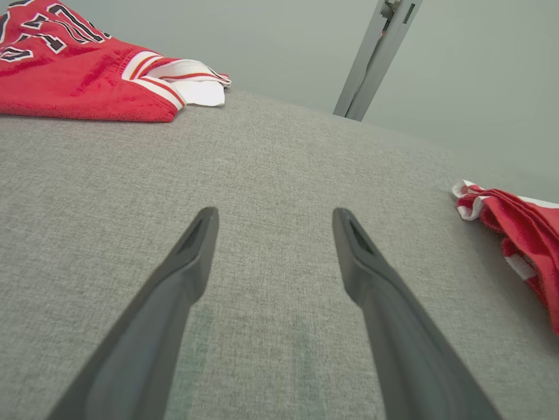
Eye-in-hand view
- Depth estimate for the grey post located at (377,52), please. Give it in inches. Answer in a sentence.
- The depth of the grey post located at (377,52) is 23.1 in.
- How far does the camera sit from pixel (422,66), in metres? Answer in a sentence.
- From the lens, pixel (422,66) is about 0.603 m away.
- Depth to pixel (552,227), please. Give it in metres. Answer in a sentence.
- The estimated depth of pixel (552,227) from the camera is 0.183 m.
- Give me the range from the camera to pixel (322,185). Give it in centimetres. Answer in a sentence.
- Relative to the camera, pixel (322,185) sits at a depth of 23.2 cm.
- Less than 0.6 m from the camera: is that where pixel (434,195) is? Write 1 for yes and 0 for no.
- 1
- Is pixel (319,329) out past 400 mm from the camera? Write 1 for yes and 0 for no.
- 0
